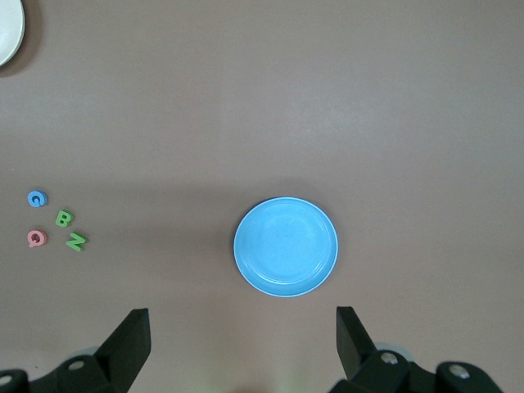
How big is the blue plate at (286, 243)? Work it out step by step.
True size ≈ 19.7 cm
Edge pixels: (233, 247), (337, 247)
Apparent size = 337 - 233 = 104 px
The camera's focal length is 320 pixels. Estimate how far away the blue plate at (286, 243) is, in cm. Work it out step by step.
Depth = focal length * true size / apparent size = 320 * 19.7 / 104 = 60.6 cm
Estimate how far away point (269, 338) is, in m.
0.656
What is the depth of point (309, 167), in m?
0.599
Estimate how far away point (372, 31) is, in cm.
55.9
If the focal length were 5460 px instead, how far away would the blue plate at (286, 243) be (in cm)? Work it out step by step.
Depth = focal length * true size / apparent size = 5460 * 19.7 / 104 = 1034.2 cm
